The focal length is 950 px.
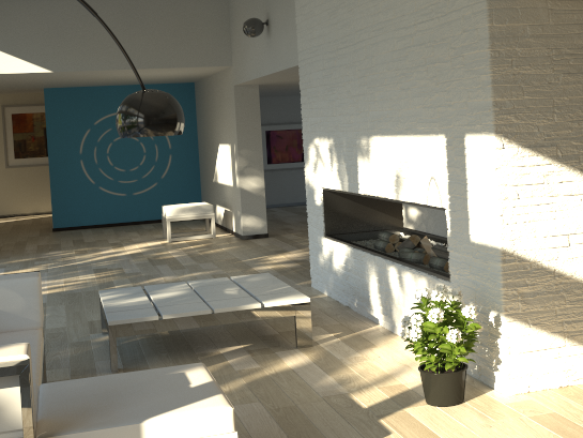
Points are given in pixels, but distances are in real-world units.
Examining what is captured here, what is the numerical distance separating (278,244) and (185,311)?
5582mm

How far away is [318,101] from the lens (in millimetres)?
7583

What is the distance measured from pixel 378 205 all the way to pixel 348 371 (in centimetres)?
266

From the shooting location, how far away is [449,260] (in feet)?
17.1

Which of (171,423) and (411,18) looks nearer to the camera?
(171,423)

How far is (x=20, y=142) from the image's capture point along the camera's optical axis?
18.4 meters

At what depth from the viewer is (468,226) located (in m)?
4.91

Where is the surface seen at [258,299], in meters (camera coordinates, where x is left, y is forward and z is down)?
(0.21, 6.13, 0.51)

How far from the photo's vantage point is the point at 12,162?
18426mm

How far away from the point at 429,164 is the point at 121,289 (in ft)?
8.57

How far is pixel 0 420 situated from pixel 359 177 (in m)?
3.74

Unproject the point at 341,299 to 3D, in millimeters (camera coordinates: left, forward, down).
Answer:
(-390, 7351, 615)

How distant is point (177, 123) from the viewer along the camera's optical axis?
3965mm

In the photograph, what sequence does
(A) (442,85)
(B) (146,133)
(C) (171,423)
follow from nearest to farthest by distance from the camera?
(C) (171,423) → (B) (146,133) → (A) (442,85)

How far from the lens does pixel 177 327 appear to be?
582cm

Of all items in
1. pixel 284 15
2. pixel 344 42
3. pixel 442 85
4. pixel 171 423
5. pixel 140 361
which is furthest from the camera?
pixel 284 15

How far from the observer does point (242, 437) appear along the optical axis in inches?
172

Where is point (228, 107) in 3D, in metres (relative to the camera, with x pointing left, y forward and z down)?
(0.82, 12.47, -1.46)

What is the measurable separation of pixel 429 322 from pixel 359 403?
56 cm

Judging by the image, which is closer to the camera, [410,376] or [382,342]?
[410,376]

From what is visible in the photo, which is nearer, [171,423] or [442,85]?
[171,423]

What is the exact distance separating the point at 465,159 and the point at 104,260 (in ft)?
22.7

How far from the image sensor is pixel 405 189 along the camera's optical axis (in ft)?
19.0
